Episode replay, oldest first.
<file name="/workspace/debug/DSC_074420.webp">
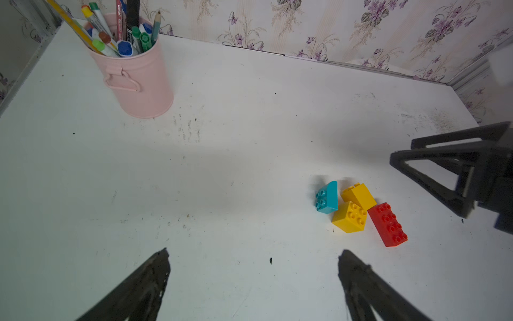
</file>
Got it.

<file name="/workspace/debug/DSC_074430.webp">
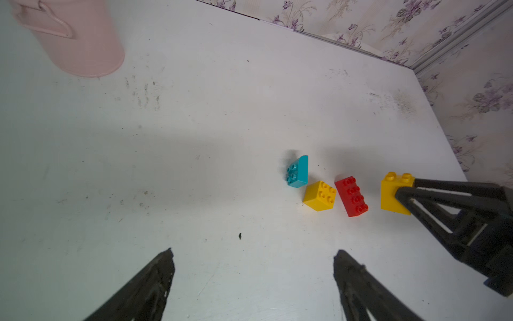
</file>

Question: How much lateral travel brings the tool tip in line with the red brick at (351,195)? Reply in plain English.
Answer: Measured sideways from the fingers, the position of the red brick at (351,195) is 0.181 m to the right.

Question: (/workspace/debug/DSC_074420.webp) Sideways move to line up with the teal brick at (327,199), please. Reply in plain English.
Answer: Laterally, the teal brick at (327,199) lies away from the gripper tips by 0.123 m to the right.

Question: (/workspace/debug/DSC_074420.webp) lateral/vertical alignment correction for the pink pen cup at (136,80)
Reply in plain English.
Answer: To face the pink pen cup at (136,80) head-on, the hand should translate 0.172 m to the left and 0.065 m up.

